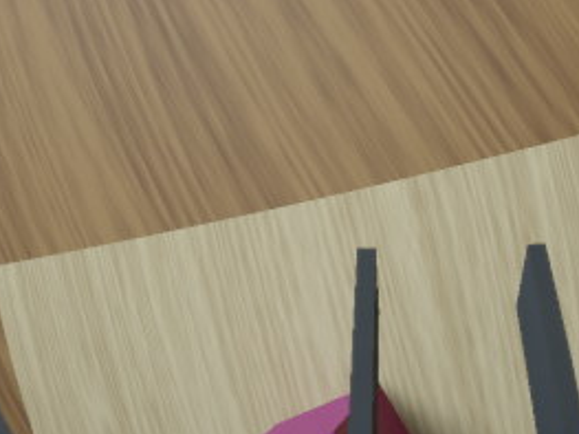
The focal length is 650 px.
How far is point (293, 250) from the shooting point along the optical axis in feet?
0.953

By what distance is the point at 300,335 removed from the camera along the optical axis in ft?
0.963

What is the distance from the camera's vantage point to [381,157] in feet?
0.886

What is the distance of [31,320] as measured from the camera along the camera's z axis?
14.38 inches

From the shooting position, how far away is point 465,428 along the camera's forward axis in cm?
26.7

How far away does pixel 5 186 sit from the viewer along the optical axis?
36.5cm
